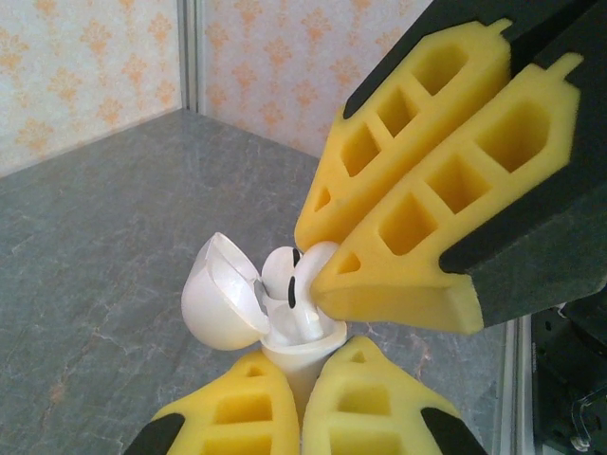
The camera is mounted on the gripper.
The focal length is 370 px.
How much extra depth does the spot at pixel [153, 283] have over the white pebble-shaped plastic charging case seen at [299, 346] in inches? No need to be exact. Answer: 14
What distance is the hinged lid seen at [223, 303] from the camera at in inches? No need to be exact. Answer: 3
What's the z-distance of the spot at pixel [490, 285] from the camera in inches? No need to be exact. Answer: 3
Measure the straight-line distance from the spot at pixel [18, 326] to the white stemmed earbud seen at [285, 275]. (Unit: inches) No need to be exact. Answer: 15
